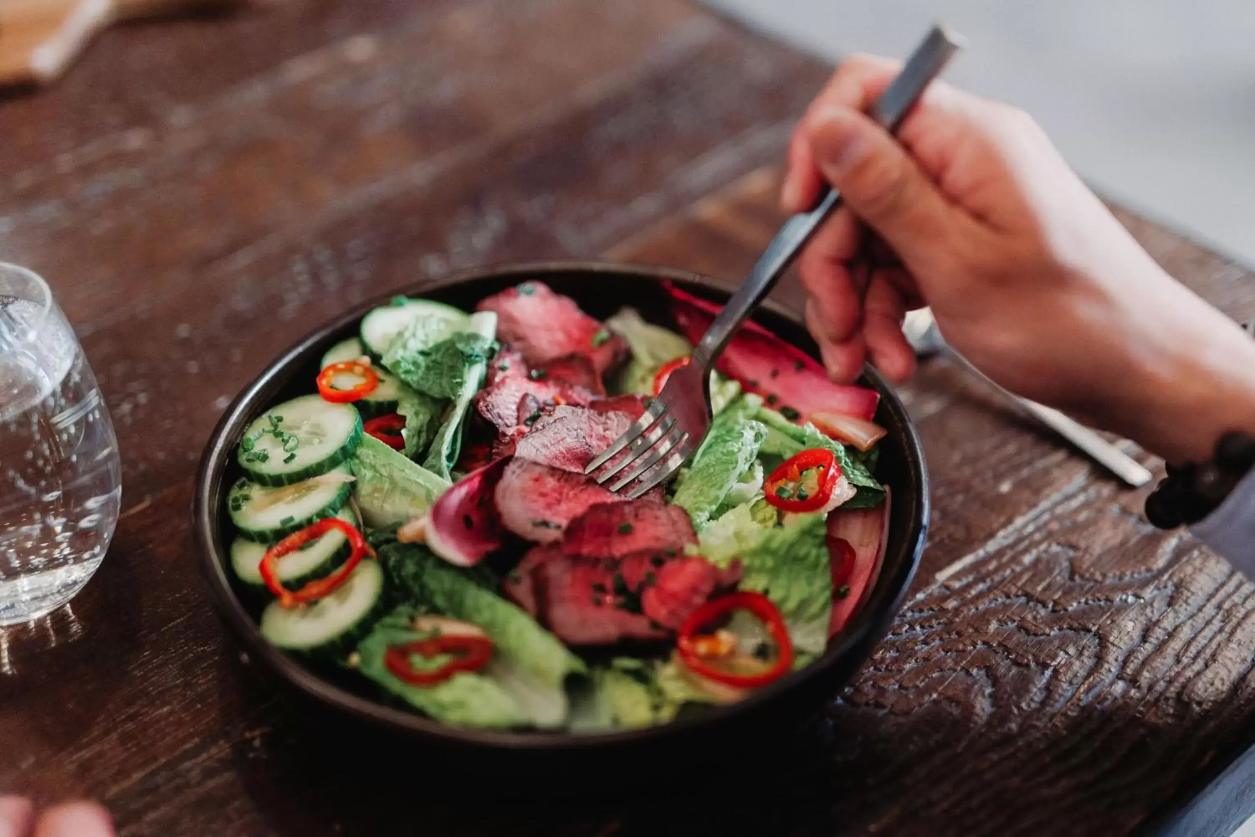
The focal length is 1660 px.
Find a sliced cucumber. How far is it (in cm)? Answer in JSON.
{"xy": [299, 440], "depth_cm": 53.0}
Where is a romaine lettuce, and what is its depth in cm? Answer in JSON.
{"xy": [500, 620], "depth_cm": 47.5}
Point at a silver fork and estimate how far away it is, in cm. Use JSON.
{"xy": [690, 383], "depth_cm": 54.9}
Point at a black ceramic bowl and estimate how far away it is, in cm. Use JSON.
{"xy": [554, 745], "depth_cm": 43.7}
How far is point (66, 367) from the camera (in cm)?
51.4
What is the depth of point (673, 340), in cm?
59.7
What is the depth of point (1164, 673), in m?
0.522
